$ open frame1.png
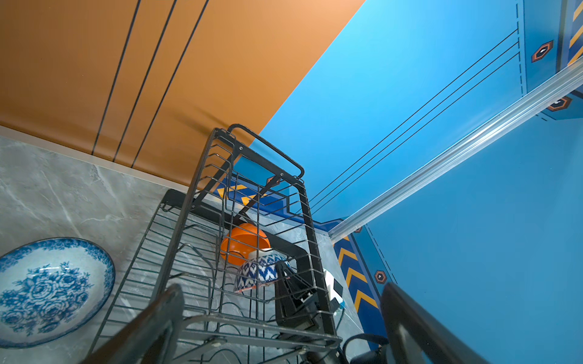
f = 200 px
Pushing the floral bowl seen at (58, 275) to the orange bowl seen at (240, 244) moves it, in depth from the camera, farther
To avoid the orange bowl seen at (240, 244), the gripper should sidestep right.
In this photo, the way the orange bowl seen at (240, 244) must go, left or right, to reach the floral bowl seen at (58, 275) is left.
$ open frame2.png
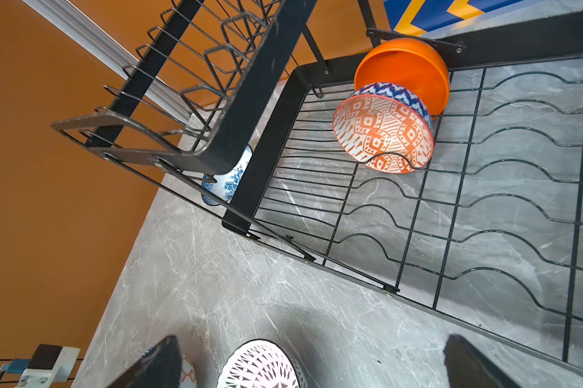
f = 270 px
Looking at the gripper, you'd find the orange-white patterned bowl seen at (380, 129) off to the right in this shot.
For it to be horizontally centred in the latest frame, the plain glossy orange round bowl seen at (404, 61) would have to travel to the left.
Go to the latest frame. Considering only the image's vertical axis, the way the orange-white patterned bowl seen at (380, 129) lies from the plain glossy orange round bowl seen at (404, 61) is down.
